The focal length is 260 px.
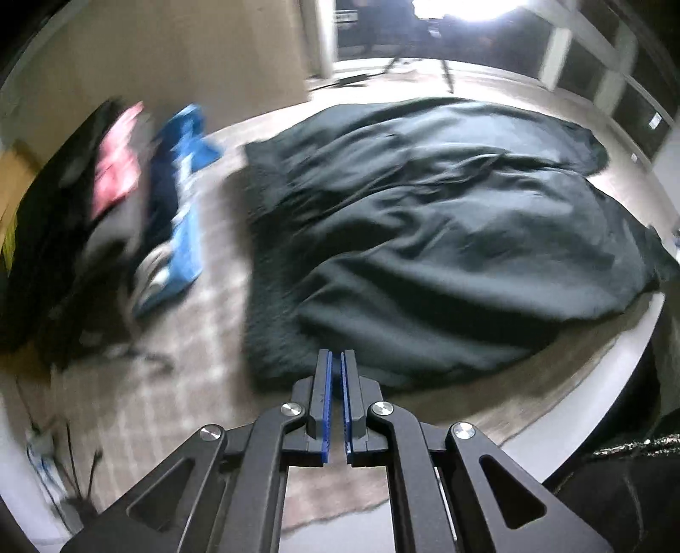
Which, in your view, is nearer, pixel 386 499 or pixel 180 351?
pixel 386 499

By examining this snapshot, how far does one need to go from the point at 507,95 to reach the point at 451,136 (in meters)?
0.403

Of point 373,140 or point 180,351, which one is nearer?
point 180,351

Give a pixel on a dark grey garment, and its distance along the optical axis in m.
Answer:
(425, 221), 0.212 m

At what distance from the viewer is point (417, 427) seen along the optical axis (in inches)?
2.57

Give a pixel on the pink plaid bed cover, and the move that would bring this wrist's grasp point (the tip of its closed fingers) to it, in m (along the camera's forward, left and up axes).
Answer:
[179,409], offset (0.061, 0.147, -0.078)

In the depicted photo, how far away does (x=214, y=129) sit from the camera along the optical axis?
1.173 feet

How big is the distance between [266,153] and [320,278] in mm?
182

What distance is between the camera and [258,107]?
0.356 m

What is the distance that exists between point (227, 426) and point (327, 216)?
0.681 feet

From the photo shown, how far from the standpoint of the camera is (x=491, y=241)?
0.197 meters

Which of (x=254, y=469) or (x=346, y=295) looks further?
(x=346, y=295)

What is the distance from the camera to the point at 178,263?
0.721 ft

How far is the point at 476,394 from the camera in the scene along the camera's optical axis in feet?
0.612

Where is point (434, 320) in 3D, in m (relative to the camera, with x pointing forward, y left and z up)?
(0.190, -0.075, -0.025)

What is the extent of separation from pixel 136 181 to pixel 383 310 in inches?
9.93

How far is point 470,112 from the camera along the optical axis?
0.340 meters

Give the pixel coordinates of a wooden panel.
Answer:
(170, 55)

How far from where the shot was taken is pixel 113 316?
0.558 feet

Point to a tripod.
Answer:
(447, 73)

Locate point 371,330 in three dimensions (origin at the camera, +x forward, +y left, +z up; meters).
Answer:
(0.191, -0.026, -0.031)
